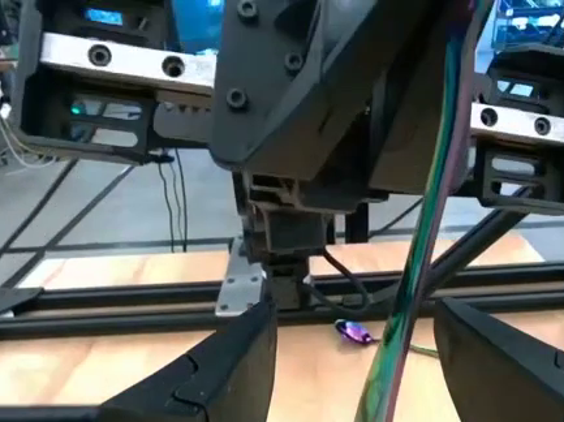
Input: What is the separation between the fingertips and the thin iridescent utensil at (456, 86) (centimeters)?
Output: 6.0
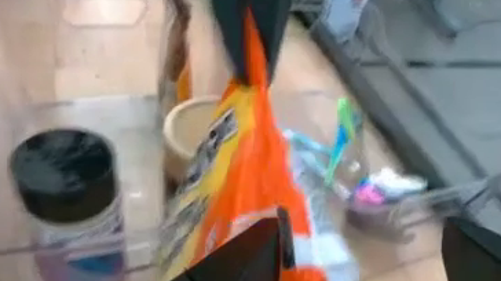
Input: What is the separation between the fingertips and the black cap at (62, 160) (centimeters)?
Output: 16.2
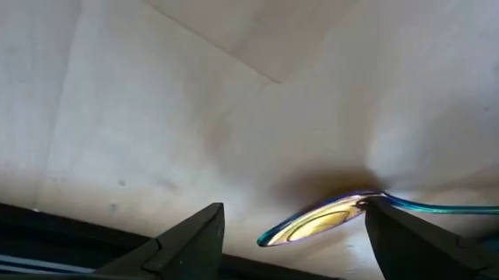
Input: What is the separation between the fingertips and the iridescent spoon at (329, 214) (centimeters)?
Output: 1.9
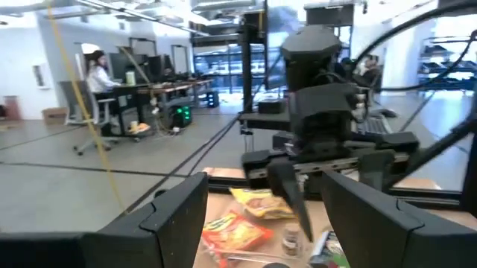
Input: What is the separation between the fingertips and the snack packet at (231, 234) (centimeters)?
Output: 40.5
